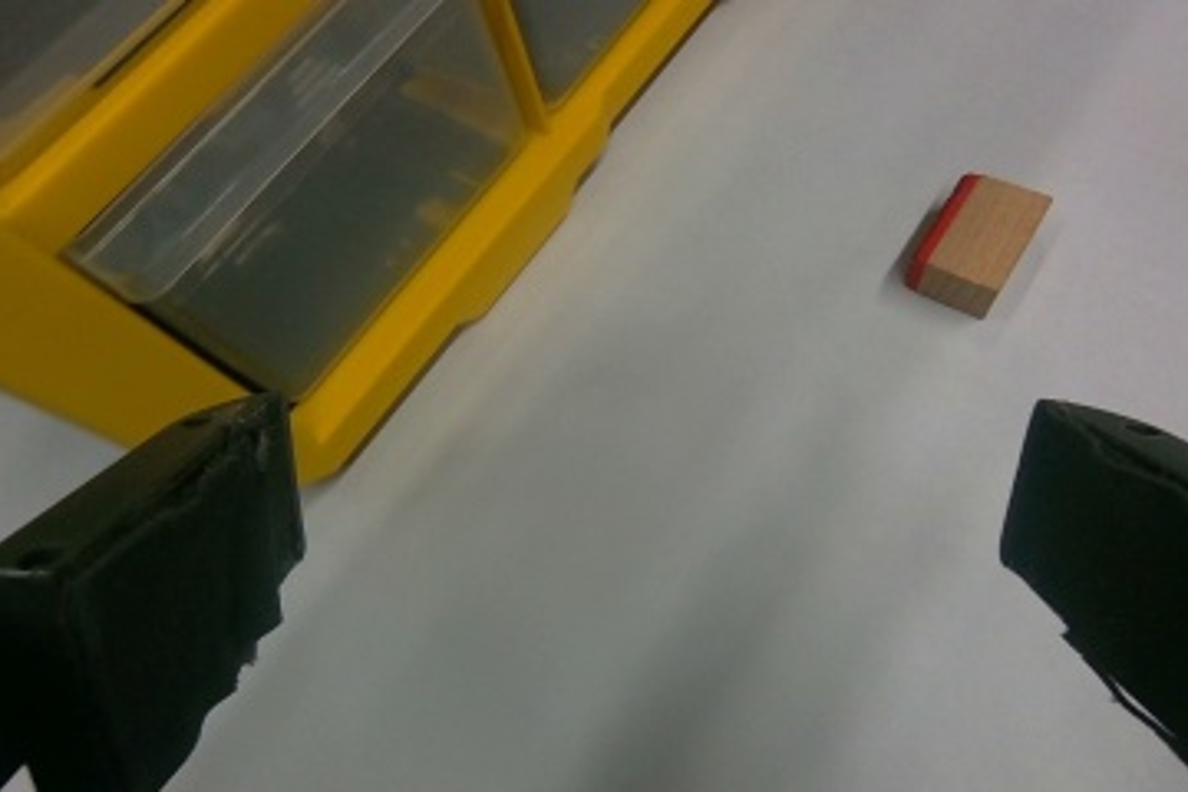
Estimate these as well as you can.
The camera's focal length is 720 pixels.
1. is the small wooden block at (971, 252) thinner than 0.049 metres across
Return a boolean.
true
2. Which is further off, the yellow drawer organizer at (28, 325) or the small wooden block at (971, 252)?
the small wooden block
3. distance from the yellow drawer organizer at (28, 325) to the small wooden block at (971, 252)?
roughly 0.22 metres
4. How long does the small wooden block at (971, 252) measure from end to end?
roughly 0.04 metres
